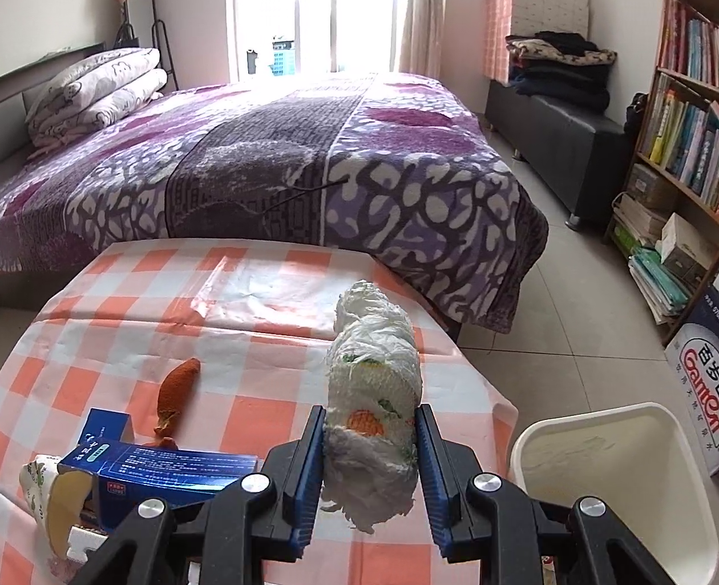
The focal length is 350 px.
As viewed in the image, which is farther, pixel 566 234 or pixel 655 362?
pixel 566 234

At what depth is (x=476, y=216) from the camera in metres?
0.441

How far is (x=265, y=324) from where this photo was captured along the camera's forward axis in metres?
0.342

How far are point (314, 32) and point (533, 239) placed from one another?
7.609ft

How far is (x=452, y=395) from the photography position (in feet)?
0.952

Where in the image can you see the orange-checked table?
(265, 319)

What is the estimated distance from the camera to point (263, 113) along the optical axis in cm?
69.6

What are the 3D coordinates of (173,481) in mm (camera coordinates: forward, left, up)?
(175, 119, -114)

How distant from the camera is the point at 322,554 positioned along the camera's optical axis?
187 millimetres

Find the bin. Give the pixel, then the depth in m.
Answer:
[607, 427], 0.268 m

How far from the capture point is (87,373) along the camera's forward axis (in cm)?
29.2

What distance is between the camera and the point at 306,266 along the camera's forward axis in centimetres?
42.6

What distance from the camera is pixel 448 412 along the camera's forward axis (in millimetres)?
274

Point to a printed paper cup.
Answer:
[51,490]

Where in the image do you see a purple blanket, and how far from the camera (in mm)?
(265, 170), 472 mm

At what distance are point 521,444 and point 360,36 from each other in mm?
2564

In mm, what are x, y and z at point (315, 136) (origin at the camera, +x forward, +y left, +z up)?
(552, 74, 264)

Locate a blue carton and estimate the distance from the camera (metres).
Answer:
(162, 467), 0.188 metres

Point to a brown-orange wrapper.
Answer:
(179, 393)

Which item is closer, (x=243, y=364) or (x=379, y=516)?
(x=379, y=516)

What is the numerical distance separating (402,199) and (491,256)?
14.0 cm

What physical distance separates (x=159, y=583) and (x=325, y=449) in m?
0.063

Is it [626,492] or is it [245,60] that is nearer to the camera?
[626,492]
